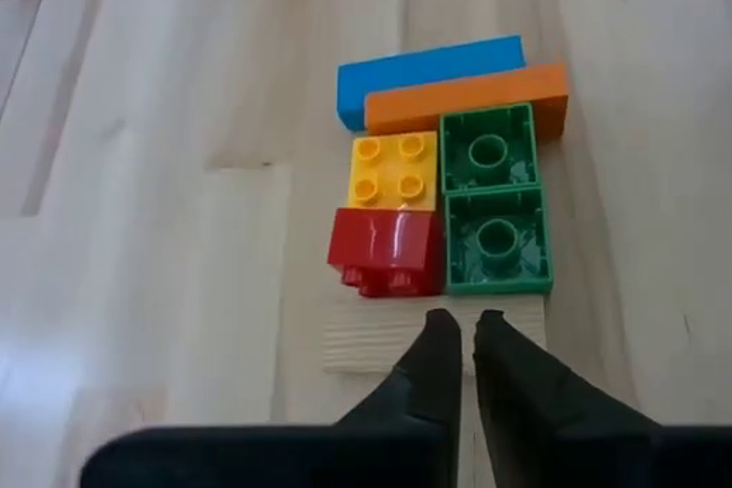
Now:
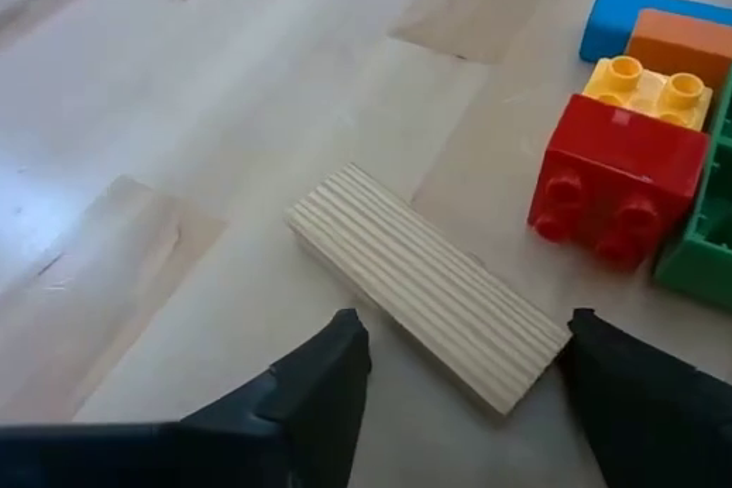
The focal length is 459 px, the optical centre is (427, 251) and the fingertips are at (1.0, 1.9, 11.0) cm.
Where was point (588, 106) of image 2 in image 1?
[344, 217]
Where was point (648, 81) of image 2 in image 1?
[387, 148]
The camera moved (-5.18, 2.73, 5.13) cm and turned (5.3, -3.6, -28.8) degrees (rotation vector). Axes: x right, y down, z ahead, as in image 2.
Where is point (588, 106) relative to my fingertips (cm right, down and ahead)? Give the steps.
In image 1: (344, 217)
Lens distortion: small
Without the rotation = (344, 217) rotated by (-5.3, 3.6, 28.8) degrees = (389, 230)
Shift in x = 389 − 588 = -199 px
Pixels from centre = 389 − 427 = -38 px
Depth = (focal length × move right − pixels from centre × move ahead) / shift = (459 × (-5.18) − (-38) × 5.13) / (-199) = (-2377.62 − (-194.94)) / (-199) = -2182.68 / (-199) = 11.0 cm
Right of the camera = (x − centre x) × depth / focal length = (588 − 427) × 11.0 / 459 = 3.9 cm
Down from the camera = (y − centre y) × depth / focal length = (106 − 251) × 11.0 / 459 = -3.5 cm
Offset = (right, down, depth) − fingertips = (3.9, -3.5, 11.0) − (1.0, 1.9, 11.0) = (2.9, -5.4, 0.0) cm
Between the fingers? no
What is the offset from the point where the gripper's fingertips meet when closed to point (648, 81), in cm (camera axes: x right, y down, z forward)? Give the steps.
In image 1: (387, 148)
Lens distortion: small
Without the rotation = (387, 148) rotated by (-5.3, 3.6, 28.8) degrees = (458, 191)
Shift in x = 458 − 648 = -190 px
Pixels from centre = 458 − 427 = 31 px
Depth = (focal length × move right − pixels from centre × move ahead) / shift = (459 × (-5.18) − 31 × 5.13) / (-190) = (-2377.62 − 159.03) / (-190) = -2536.65 / (-190) = 13.4 cm
Right of the camera = (x − centre x) × depth / focal length = (648 − 427) × 13.4 / 459 = 6.5 cm
Down from the camera = (y − centre y) × depth / focal length = (81 − 251) × 13.4 / 459 = -5.0 cm
Offset = (right, down, depth) − fingertips = (6.5, -5.0, 13.4) − (1.0, 1.9, 11.0) = (5.5, -6.9, 2.4) cm
Between the fingers? no
